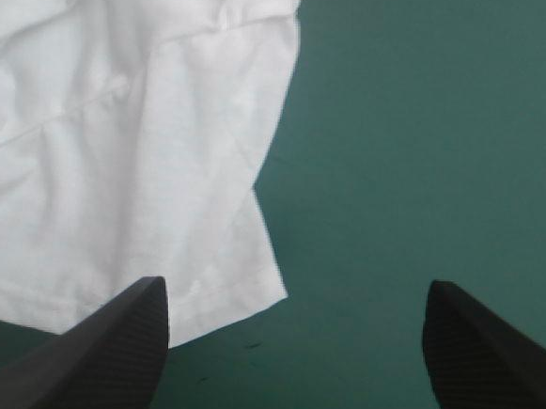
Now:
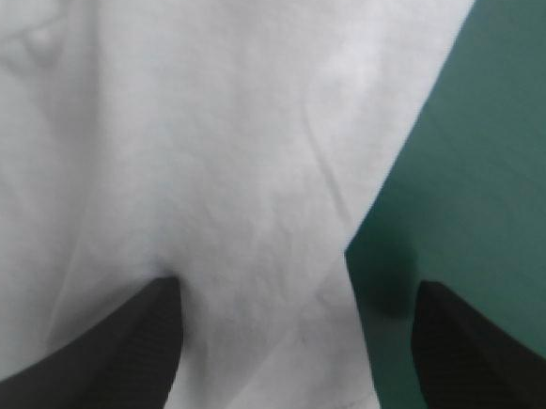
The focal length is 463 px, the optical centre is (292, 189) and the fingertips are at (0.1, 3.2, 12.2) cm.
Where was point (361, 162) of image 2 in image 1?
[256, 141]
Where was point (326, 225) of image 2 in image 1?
[242, 169]
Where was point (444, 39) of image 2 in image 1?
[281, 89]
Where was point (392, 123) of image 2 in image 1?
[268, 124]
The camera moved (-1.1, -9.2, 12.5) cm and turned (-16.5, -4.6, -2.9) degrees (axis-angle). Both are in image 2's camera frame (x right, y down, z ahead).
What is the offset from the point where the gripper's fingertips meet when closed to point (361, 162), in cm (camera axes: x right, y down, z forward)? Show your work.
In image 1: (256, 141)
Lens distortion: small
With the camera's turn undone = (256, 141) rotated by (16.5, 4.6, 2.9) degrees = (298, -3)
Disparity in y = -3 - 162 = -165 px
Pixels from centre = -3 - 189 = -192 px
Depth = (focal length * move down - pixels from centre * move ahead) / disparity = (463 * (-9.2) - (-192) * 12.5) / (-165) = (-4259.6 - (-2400)) / (-165) = -1859.6 / (-165) = 11.3 cm
Right of the camera = (x - centre x) * depth / focal length = (361 - 292) * 11.3 / 463 = 1.7 cm
Down from the camera = (y - centre y) * depth / focal length = (162 - 189) * 11.3 / 463 = -0.7 cm
Offset = (right, down, depth) - fingertips = (1.7, -0.7, 11.3) - (0.1, 3.2, 12.2) = (1.6, -3.9, -0.9) cm
Between the fingers? no
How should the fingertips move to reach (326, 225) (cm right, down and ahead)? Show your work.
In image 1: (242, 169)
Lens distortion: small
With the camera's turn undone = (242, 169) rotated by (16.5, 4.6, 2.9) degrees = (282, 29)
Disparity in y = 29 - 225 = -196 px
Pixels from centre = 29 - 189 = -160 px
Depth = (focal length * move down - pixels from centre * move ahead) / disparity = (463 * (-9.2) - (-160) * 12.5) / (-196) = (-4259.6 - (-2000)) / (-196) = -2259.6 / (-196) = 11.5 cm
Right of the camera = (x - centre x) * depth / focal length = (326 - 292) * 11.5 / 463 = 0.8 cm
Down from the camera = (y - centre y) * depth / focal length = (225 - 189) * 11.5 / 463 = 0.9 cm
Offset = (right, down, depth) - fingertips = (0.8, 0.9, 11.5) - (0.1, 3.2, 12.2) = (0.7, -2.3, -0.7) cm
Between the fingers? no
